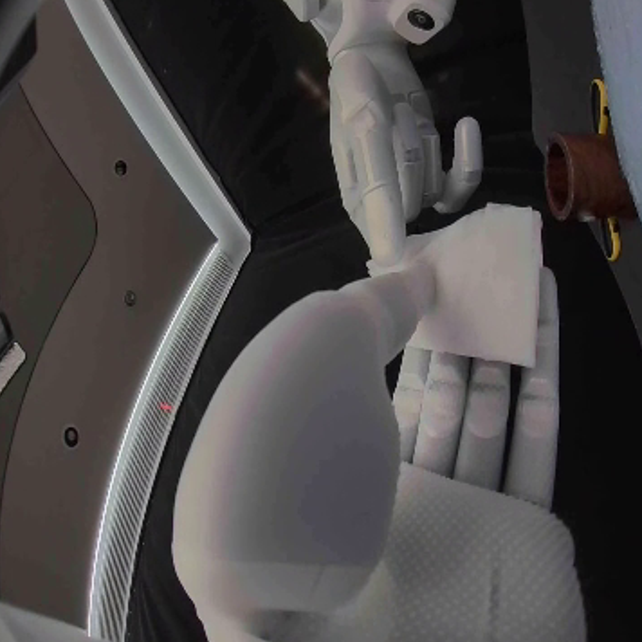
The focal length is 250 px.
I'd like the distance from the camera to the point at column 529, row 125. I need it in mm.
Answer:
610 millimeters
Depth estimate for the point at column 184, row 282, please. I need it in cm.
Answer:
124.8 centimeters
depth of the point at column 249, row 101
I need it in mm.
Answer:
982 millimeters
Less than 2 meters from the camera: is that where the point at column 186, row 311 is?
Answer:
Yes
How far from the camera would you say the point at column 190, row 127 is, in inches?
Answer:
46.0 inches
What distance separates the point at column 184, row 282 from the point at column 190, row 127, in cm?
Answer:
71.2 centimeters
